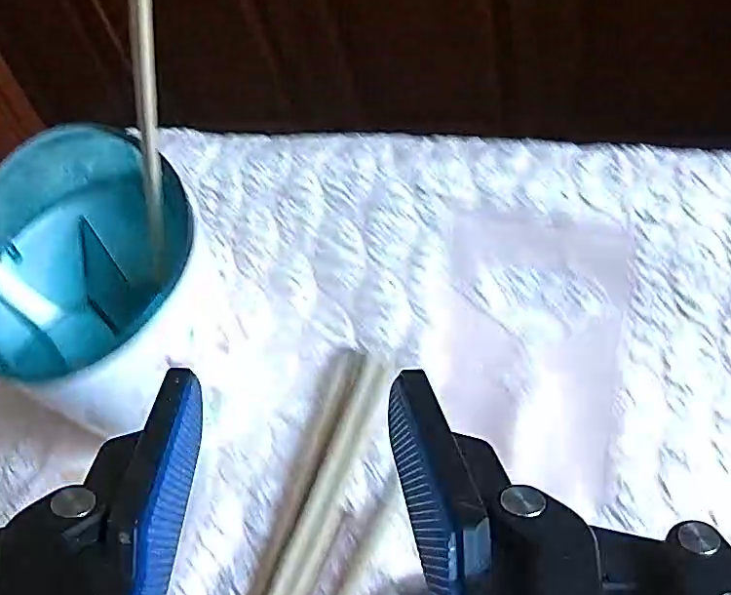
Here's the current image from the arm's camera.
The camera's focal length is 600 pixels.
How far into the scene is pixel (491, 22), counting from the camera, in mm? Around 822 mm.
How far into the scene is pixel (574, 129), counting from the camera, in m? Somewhere near 0.936 m.
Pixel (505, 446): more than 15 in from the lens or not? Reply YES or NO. NO
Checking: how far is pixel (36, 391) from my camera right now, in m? It's about 0.217 m away.
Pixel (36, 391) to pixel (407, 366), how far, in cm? Roughly 17.5 cm.
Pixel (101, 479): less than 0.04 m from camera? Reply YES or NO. NO
